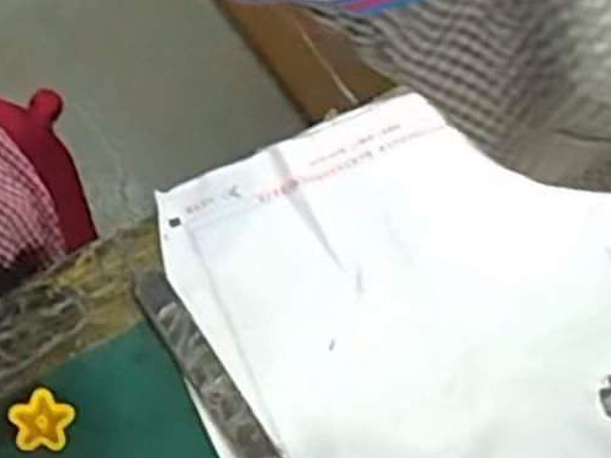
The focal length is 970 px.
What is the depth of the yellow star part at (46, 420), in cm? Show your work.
Endpoints: (6, 413), (76, 413)
Actual size ≈ 3.1 cm
Size in pixels = 76 - 6 = 70 px
Depth = focal length × actual size / size in pixels = 970 × 3.1 / 70 = 43.0 cm
